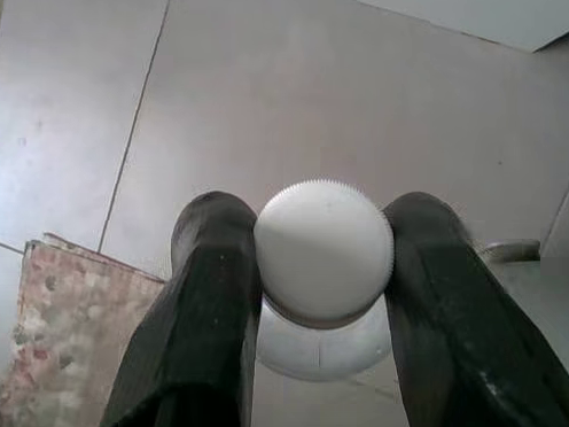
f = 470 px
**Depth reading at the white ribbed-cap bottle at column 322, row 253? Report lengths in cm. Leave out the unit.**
8

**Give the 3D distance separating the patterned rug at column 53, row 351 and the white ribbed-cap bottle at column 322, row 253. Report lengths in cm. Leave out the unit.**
79

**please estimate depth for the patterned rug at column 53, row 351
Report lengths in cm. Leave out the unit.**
74

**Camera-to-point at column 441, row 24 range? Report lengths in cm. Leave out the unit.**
60

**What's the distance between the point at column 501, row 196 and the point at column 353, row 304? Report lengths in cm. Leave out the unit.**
61

